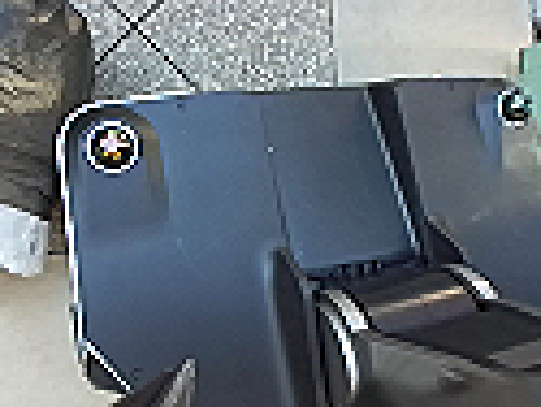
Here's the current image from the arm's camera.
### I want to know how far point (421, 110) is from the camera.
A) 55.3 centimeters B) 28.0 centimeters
A

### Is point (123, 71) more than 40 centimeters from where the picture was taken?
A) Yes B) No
A

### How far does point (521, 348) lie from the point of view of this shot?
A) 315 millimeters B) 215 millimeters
A

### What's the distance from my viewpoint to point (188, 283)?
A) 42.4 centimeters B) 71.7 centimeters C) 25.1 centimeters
A

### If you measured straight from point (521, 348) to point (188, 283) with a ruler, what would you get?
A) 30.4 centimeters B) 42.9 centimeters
A

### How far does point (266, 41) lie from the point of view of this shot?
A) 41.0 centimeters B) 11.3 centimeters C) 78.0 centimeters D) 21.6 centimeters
C

